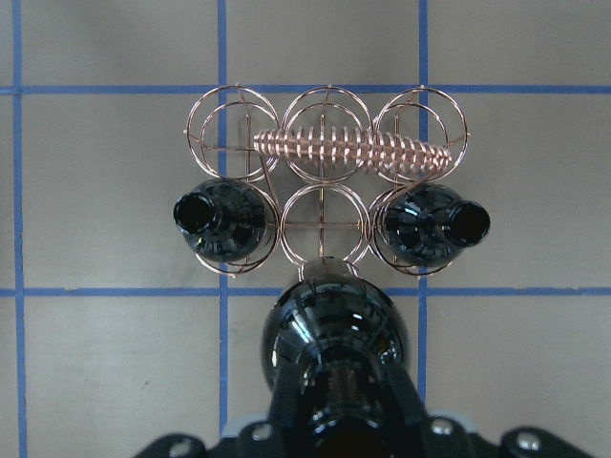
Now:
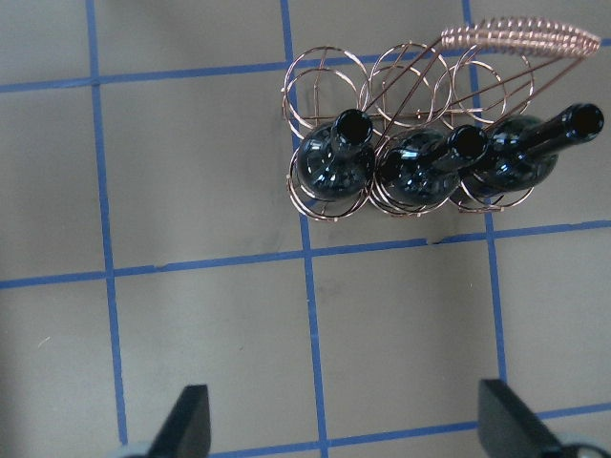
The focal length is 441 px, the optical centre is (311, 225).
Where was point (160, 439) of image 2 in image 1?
on the gripper
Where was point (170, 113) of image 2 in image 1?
[92, 130]
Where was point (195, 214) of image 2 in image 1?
[110, 239]
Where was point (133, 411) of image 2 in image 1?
[34, 432]
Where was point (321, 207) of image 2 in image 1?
hidden
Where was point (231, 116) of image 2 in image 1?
[156, 140]
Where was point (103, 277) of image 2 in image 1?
[13, 295]
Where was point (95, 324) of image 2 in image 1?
[2, 342]
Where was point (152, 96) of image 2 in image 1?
[75, 112]
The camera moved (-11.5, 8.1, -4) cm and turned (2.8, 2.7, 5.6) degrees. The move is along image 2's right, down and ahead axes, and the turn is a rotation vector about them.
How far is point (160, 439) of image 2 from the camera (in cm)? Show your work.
In image 1: it moves with the camera, so can't triangulate
Depth ≈ 11.1 cm
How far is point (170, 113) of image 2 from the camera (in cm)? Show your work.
In image 1: (92, 130)
Lens distortion: small
With the camera's turn undone = (92, 130) rotated by (-2.8, -2.7, -5.6) degrees = (60, 173)
Shift in x = 60 − 170 = -110 px
Pixels from centre = 60 − 311 = -251 px
Depth = (focal length × move right − pixels from centre × move ahead) / shift = (441 × (-11.5) − (-251) × (-4)) / (-110) = (-5071.5 − 1004) / (-110) = -6075.5 / (-110) = 55.2 cm
